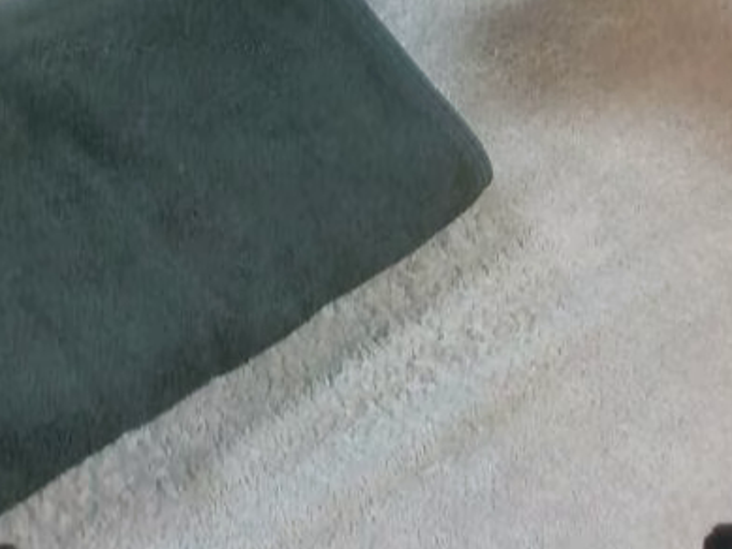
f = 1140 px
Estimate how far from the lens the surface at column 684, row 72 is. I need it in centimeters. It's roughly 53.8 centimeters from the lens.
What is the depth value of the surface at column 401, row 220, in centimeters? It's 42.1 centimeters away.
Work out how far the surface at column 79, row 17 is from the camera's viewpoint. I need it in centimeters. Maybe 37.2 centimeters.
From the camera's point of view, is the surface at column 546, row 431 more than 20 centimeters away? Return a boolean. true
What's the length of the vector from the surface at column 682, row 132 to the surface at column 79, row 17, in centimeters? 28.0 centimeters
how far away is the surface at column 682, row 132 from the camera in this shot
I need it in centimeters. Roughly 52.6 centimeters.
